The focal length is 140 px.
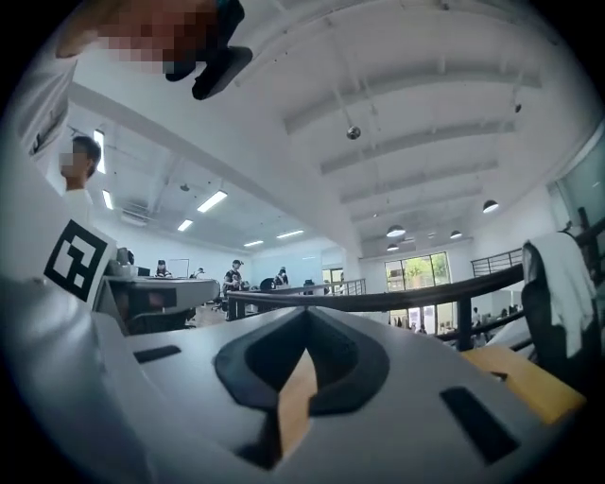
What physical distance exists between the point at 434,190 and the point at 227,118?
539.9 centimetres

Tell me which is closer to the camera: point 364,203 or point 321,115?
point 321,115

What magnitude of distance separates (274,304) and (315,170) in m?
3.060

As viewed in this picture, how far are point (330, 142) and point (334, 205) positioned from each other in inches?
68.49

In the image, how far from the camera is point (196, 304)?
12.3cm

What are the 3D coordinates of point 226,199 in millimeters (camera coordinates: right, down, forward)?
(-2422, -1150, 3994)

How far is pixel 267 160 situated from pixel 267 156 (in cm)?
7.7

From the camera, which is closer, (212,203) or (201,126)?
(201,126)

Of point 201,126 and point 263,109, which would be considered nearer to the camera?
point 201,126

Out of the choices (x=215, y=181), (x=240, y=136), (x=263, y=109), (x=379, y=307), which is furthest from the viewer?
(x=215, y=181)

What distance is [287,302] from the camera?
2.624 feet

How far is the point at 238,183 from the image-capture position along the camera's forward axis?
149.0 cm

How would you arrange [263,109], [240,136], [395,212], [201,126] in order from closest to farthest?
1. [201,126]
2. [240,136]
3. [263,109]
4. [395,212]

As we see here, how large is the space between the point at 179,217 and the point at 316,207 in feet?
17.883

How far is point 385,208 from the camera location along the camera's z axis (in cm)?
453.0

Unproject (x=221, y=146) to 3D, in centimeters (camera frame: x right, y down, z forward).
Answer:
(-83.3, -91.2, 116.3)

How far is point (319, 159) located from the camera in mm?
2981

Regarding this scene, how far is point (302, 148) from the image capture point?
2.671m

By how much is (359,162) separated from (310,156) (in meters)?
1.094

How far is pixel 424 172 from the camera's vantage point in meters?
3.046

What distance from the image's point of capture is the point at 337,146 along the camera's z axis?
2.624m

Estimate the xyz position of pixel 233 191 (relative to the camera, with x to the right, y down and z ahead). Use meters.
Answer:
(-2.027, -1.291, 3.664)

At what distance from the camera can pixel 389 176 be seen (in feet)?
10.981
